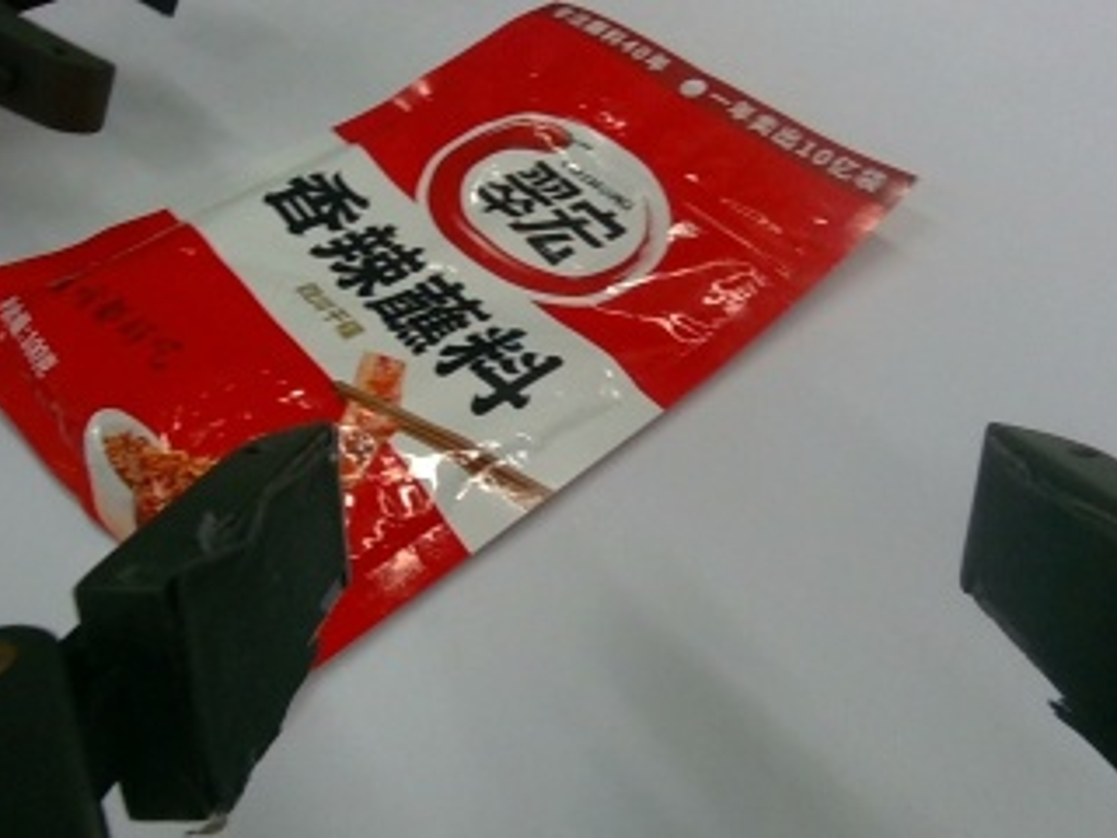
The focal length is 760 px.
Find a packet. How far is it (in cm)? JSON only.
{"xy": [493, 270], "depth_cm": 21.5}
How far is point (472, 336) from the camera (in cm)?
19.6
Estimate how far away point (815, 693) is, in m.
0.156
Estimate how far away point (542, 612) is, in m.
0.167
